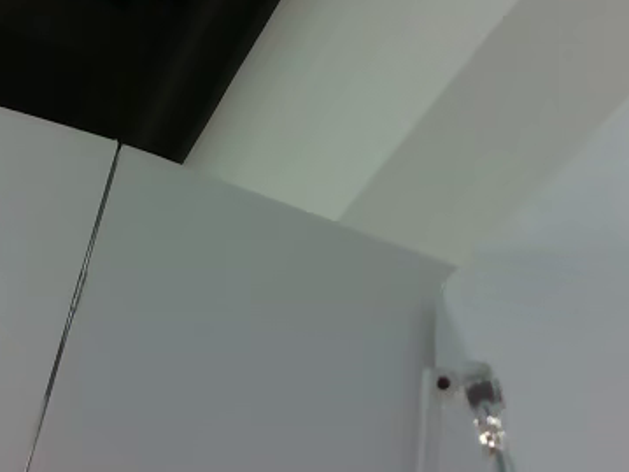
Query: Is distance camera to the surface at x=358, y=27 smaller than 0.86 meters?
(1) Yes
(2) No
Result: (2)
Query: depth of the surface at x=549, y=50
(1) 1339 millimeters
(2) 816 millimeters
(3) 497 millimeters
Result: (1)
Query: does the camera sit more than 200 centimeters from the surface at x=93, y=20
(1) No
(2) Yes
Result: (2)
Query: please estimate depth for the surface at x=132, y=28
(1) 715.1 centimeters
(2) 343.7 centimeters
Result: (2)
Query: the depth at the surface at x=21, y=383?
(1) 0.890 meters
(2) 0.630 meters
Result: (1)
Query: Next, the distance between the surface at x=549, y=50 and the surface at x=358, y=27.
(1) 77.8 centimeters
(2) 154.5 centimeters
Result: (1)
